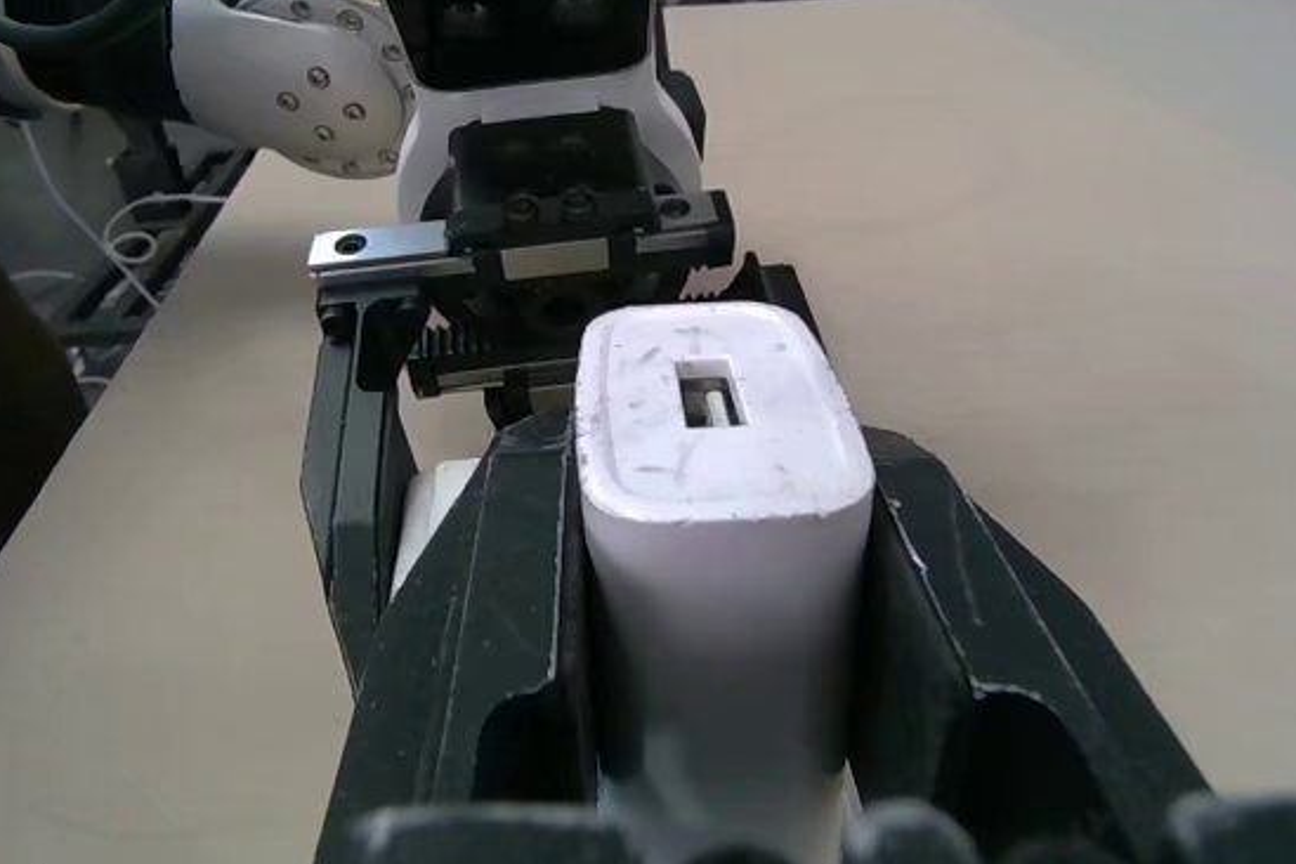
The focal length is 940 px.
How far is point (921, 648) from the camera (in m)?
0.06
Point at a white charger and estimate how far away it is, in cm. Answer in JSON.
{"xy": [718, 437], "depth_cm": 7.3}
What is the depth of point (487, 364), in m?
0.17
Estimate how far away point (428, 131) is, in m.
0.17
